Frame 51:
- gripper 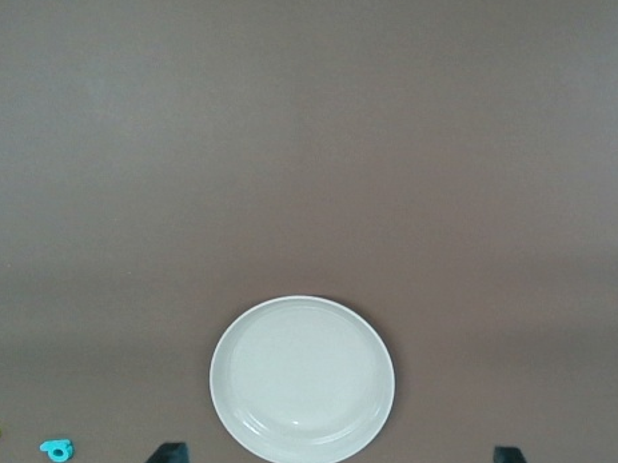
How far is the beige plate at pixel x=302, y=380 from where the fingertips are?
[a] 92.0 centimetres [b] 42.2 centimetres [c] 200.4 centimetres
b
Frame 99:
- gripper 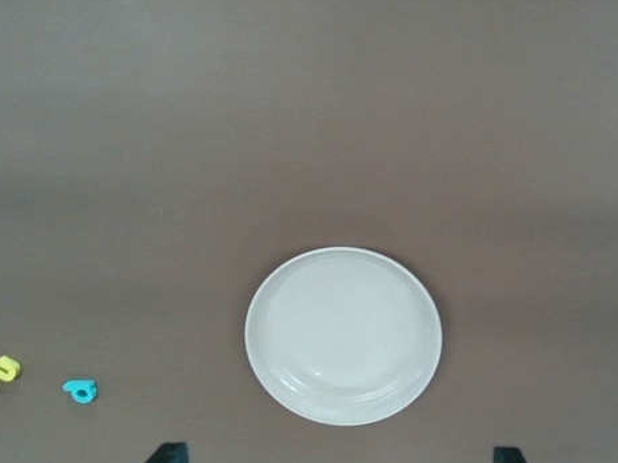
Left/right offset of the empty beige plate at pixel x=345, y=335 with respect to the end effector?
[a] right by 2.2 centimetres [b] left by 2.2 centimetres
b
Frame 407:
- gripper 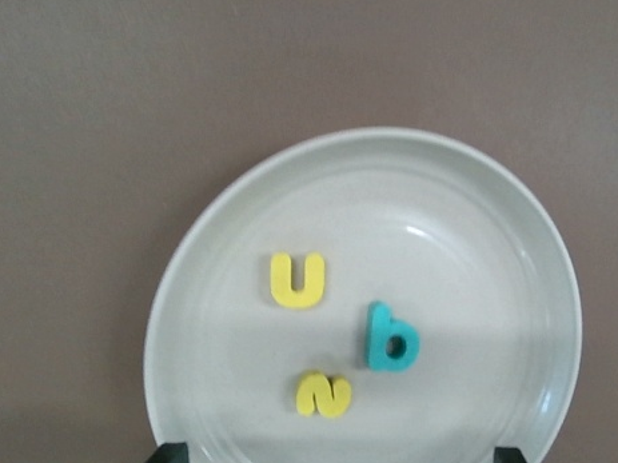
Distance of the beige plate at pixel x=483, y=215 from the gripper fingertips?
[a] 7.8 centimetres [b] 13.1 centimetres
b
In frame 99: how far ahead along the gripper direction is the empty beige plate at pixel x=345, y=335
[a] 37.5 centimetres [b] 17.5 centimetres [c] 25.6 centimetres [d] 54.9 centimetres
a
